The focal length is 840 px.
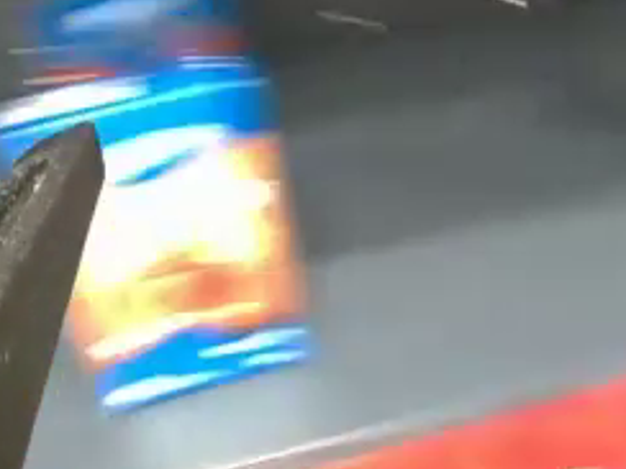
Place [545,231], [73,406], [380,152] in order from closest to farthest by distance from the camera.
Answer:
1. [73,406]
2. [545,231]
3. [380,152]

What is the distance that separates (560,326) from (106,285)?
21.3cm

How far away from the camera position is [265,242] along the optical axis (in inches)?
14.31

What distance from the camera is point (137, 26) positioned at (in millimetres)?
453

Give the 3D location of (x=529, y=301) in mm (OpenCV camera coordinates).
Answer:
(111, 34, 420)

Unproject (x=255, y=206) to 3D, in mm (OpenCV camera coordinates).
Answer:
(-23, -12, 352)

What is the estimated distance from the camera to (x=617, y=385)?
0.371m

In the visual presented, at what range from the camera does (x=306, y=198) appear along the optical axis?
1.728 ft

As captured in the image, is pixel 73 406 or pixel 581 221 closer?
pixel 73 406

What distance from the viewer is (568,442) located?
0.372 m

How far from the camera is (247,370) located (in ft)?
1.317

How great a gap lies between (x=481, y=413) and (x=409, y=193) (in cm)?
17.8

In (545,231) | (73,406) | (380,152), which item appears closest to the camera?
(73,406)

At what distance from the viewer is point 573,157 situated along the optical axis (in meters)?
0.522

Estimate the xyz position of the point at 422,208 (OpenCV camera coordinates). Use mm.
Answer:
(67, -15, 499)

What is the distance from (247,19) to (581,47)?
0.248m

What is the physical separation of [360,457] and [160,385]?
99 millimetres

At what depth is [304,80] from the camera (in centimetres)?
58.6

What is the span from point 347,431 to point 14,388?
0.962 ft

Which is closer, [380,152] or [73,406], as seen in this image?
[73,406]

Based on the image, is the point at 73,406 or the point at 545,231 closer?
the point at 73,406

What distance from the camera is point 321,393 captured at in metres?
0.390

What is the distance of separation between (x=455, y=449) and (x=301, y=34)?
0.315 metres
